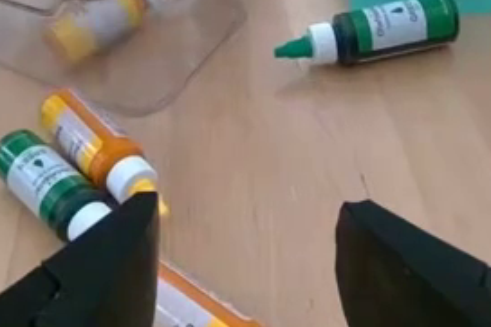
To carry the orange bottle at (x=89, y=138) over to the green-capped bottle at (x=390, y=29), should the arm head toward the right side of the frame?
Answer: yes
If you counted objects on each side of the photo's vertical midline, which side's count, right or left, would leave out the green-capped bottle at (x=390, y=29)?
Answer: left
